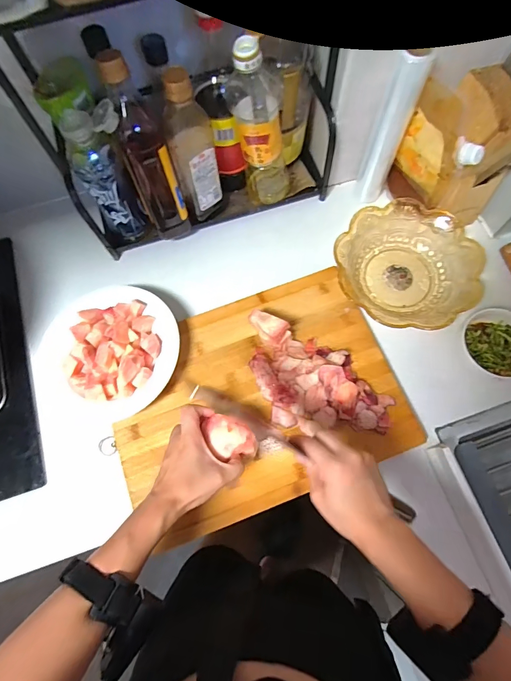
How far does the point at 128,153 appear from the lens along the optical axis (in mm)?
502

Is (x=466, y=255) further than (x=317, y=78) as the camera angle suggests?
Yes

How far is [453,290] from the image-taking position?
1.975ft

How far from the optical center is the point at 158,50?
1.562 ft

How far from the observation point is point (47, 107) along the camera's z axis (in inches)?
19.35

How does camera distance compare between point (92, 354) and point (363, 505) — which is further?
point (92, 354)

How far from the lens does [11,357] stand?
1.954ft

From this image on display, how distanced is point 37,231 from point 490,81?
2.433 feet

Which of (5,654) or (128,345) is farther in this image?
(128,345)

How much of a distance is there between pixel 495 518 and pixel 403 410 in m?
0.186

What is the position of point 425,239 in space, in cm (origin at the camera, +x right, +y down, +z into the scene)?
(29.3, -17.3, 64.4)

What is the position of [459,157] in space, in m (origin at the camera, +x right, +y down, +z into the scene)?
(0.271, -0.243, 0.497)

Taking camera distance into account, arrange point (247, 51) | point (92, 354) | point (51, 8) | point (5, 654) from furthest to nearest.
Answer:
1. point (92, 354)
2. point (247, 51)
3. point (51, 8)
4. point (5, 654)

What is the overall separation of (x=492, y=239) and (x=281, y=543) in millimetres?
993

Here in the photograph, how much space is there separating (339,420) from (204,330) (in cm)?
24.8

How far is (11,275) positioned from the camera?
0.654 metres

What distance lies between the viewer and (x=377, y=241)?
2.155 ft

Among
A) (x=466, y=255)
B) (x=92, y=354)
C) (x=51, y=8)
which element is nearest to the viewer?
(x=51, y=8)

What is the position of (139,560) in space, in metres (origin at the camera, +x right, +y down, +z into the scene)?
(-0.111, 0.211, 0.358)

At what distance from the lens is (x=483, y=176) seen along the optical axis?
1.754 feet

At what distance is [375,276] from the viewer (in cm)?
63.1

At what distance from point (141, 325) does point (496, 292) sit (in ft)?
1.912

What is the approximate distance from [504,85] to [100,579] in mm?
700
